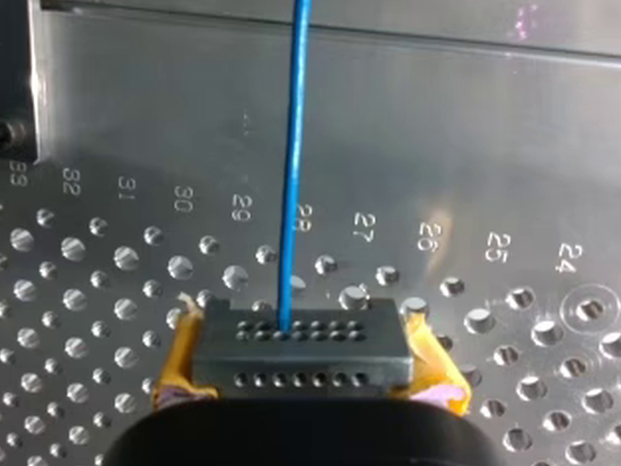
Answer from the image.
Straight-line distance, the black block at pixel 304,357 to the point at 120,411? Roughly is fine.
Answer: The distance is about 15 cm.
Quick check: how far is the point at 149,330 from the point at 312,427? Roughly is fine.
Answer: Approximately 15 cm.
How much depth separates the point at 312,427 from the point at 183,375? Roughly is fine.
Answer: 3 cm farther.
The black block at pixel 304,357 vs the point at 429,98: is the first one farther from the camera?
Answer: no
